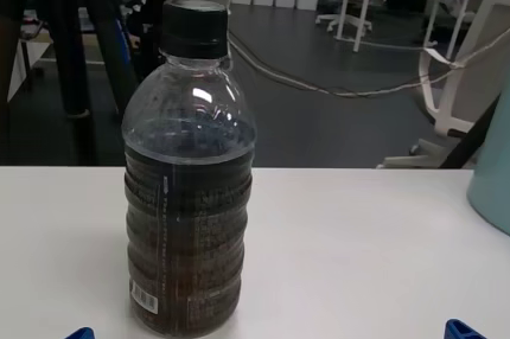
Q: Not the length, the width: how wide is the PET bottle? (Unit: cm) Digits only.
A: 6.4
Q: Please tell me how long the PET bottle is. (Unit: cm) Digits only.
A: 18.5
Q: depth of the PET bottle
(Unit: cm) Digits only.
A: 22.5
